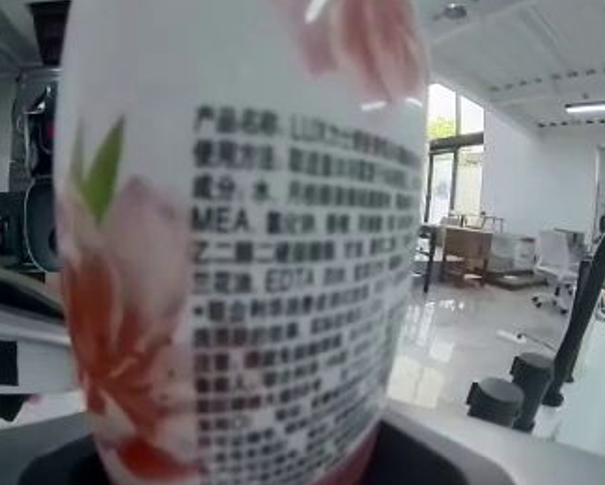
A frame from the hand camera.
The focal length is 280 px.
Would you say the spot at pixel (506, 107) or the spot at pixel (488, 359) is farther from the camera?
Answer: The spot at pixel (506, 107) sits farther back.
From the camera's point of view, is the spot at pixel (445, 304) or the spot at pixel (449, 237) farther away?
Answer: The spot at pixel (449, 237), by depth.
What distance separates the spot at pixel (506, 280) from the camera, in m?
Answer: Depth: 4.19 m.
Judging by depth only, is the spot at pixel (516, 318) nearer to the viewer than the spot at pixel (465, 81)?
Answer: yes
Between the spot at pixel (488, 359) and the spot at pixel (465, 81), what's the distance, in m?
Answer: 3.98 m
